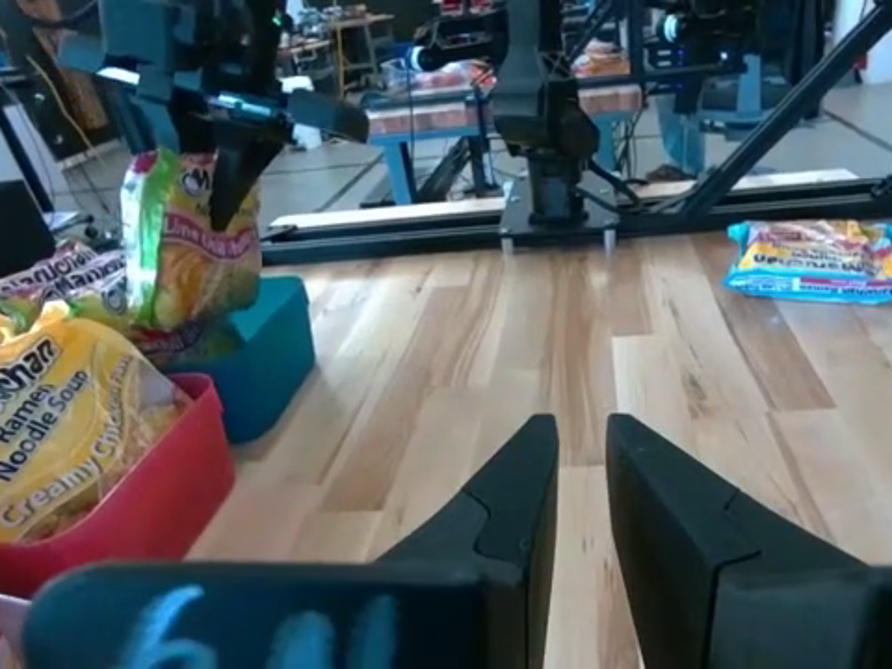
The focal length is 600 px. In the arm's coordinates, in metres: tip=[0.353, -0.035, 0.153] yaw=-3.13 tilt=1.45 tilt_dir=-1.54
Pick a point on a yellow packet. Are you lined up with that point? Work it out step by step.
Yellow packet: pixel (60, 407)
Going straight down, the gripper lands: below the image
Offset right in the image ≈ -0.250 m
Offset up in the image ≈ 0.154 m
Image right, in the arm's axes = (cos(yaw), sin(yaw)) = (cos(-3.13), sin(-3.13)) = (-1.000, -0.012)
Image up, in the arm's axes = (-sin(yaw), cos(yaw)) = (0.012, -1.000)
Move = offset right × image right + offset up × image up = -0.250 × (-1.000, -0.012) + 0.154 × (0.012, -1.000) = (0.252, -0.151) m
Target = tip + move = (0.353, -0.035) + (0.252, -0.151) = (0.605, -0.186) m
Distance to move = √(0.252² + (-0.151)²) = 0.294 m
Lined up (within 0.02 m)? 0.294 ≥ 0.02, so no
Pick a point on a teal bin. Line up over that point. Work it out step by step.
Teal bin: pixel (259, 374)
Going straight down, the gripper lands: below the image
Offset right in the image ≈ -0.205 m
Offset up in the image ≈ 0.252 m
Image right, in the arm's axes = (cos(yaw), sin(yaw)) = (cos(-3.13), sin(-3.13)) = (-1.000, -0.012)
Image up, in the arm's axes = (-sin(yaw), cos(yaw)) = (0.012, -1.000)
Move = offset right × image right + offset up × image up = -0.205 × (-1.000, -0.012) + 0.252 × (0.012, -1.000) = (0.208, -0.250) m
Target = tip + move = (0.353, -0.035) + (0.208, -0.250) = (0.561, -0.285) m
Distance to move = √(0.208² + (-0.250)²) = 0.325 m
Lined up before moving (within 0.02 m)? 0.325 ≥ 0.02, so no
